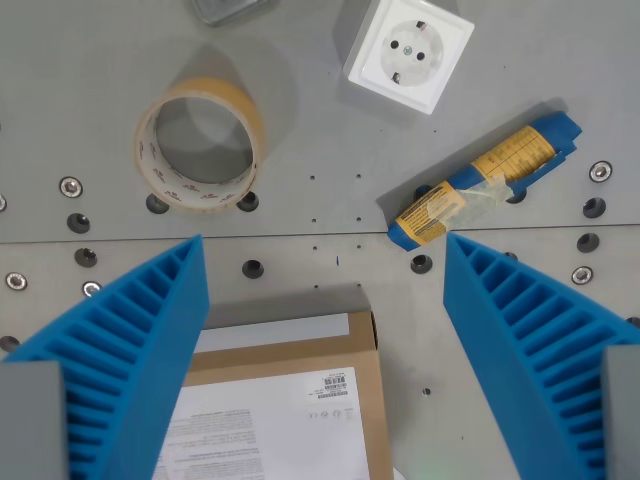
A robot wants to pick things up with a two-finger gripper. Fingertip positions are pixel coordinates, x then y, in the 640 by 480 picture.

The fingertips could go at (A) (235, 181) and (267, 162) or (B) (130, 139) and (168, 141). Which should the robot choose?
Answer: B

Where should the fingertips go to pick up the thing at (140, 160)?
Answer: [[234, 161], [268, 182]]

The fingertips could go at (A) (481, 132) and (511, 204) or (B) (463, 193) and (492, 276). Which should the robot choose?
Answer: A

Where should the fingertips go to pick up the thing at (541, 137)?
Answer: [[461, 134], [491, 224]]

